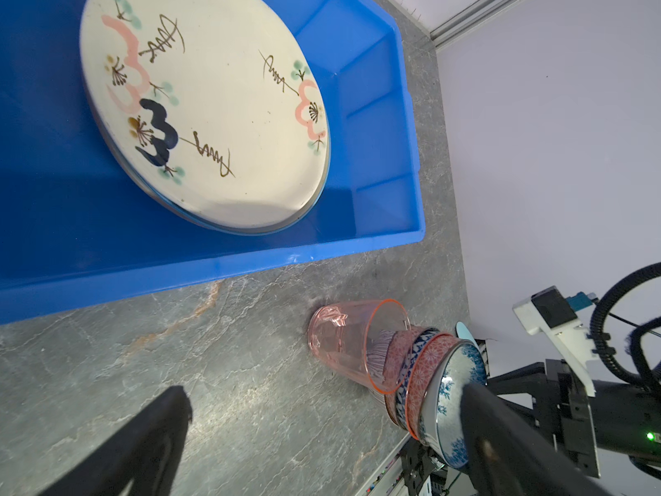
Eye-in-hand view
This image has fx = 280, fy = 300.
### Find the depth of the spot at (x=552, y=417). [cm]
approximately 28.3 centimeters

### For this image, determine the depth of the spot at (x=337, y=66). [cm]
approximately 37.1 centimeters

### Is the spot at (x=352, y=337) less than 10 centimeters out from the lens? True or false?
false

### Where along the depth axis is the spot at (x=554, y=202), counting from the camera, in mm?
approximately 575 millimeters

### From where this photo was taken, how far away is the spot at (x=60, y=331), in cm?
approximately 17.6 centimeters

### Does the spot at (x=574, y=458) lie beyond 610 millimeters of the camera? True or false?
false

